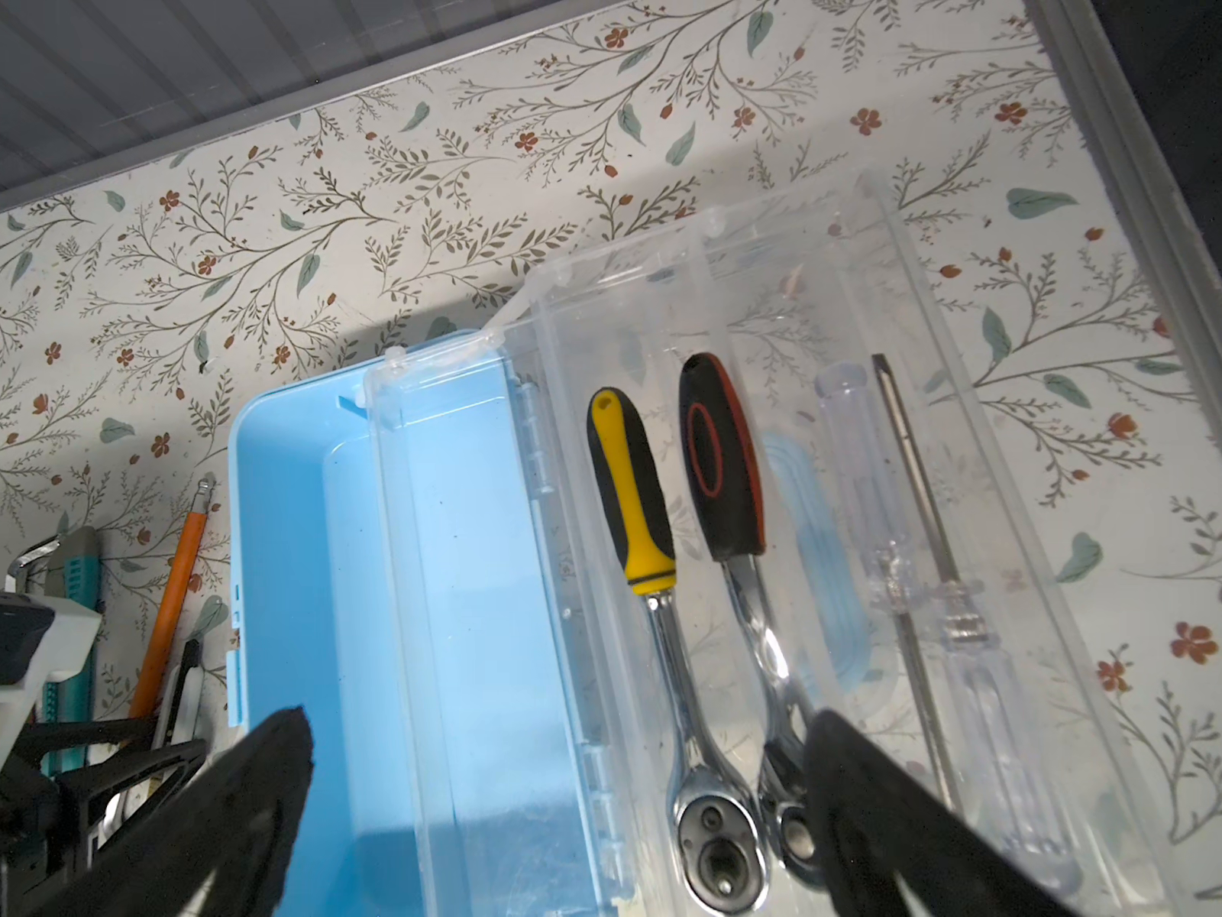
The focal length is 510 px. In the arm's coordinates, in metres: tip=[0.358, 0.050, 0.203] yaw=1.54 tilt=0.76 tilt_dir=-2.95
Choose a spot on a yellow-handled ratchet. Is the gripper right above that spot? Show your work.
Yellow-handled ratchet: at (631, 494)
Going straight down, the gripper lands at: (626, 648)
Offset right in the picture ≈ 0.013 m
Offset up in the picture ≈ 0.054 m
Picture right, in the arm's axes = (cos(yaw), sin(yaw)) = (cos(1.54), sin(1.54)) = (0.031, 1.000)
Picture up, in the arm's axes = (-sin(yaw), cos(yaw)) = (-1.000, 0.031)
Move = offset right × picture right + offset up × picture up = 0.013 × (0.031, 1.000) + 0.054 × (-1.000, 0.031) = (-0.054, 0.015) m
Target = tip + move = (0.358, 0.050) + (-0.054, 0.015) = (0.304, 0.065) m
Distance to move = √((-0.054)² + 0.015²) = 0.056 m
Lined up (within 0.02 m)? 0.056 ≥ 0.02, so no
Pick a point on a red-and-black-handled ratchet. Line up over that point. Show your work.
Red-and-black-handled ratchet: at (719, 461)
Going straight down, the gripper lands at: (626, 648)
Offset right in the picture ≈ 0.042 m
Offset up in the picture ≈ 0.063 m
Picture right, in the arm's axes = (cos(yaw), sin(yaw)) = (cos(1.54), sin(1.54)) = (0.031, 1.000)
Picture up, in the arm's axes = (-sin(yaw), cos(yaw)) = (-1.000, 0.031)
Move = offset right × picture right + offset up × picture up = 0.042 × (0.031, 1.000) + 0.063 × (-1.000, 0.031) = (-0.062, 0.044) m
Target = tip + move = (0.358, 0.050) + (-0.062, 0.044) = (0.296, 0.094) m
Distance to move = √((-0.062)² + 0.044²) = 0.076 m
Lined up before the move (within 0.02 m)? 0.076 ≥ 0.02, so no
